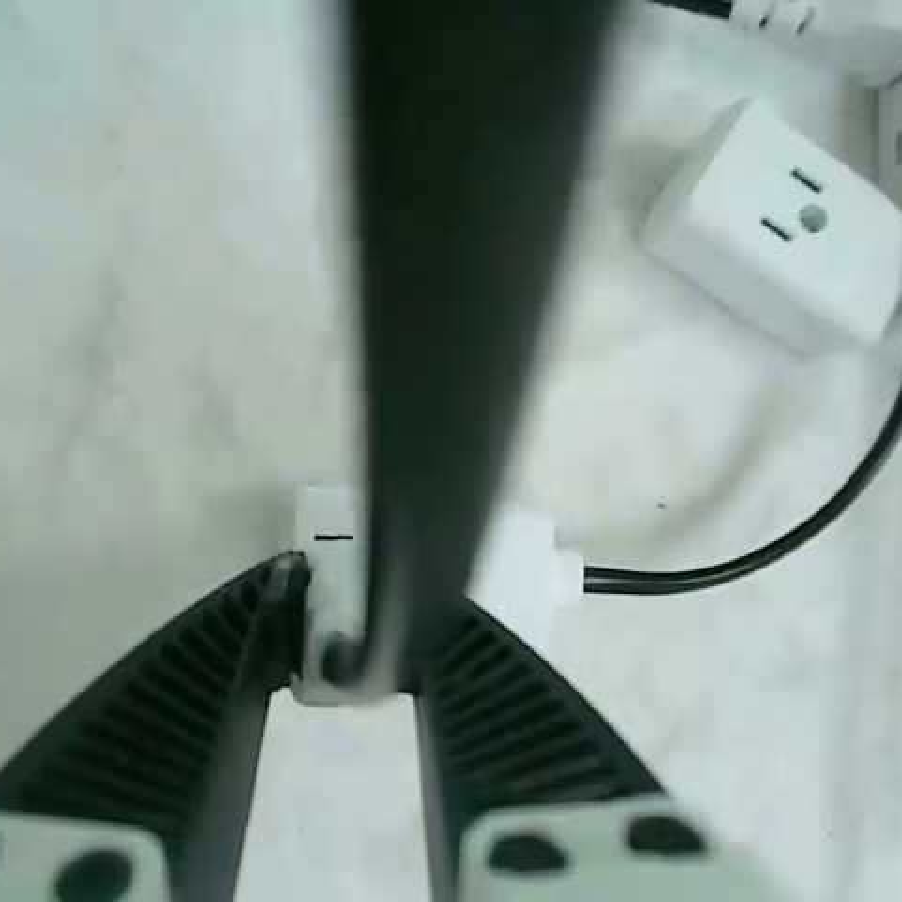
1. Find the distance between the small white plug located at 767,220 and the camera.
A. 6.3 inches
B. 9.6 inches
A
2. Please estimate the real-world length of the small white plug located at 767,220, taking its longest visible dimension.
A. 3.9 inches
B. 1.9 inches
B
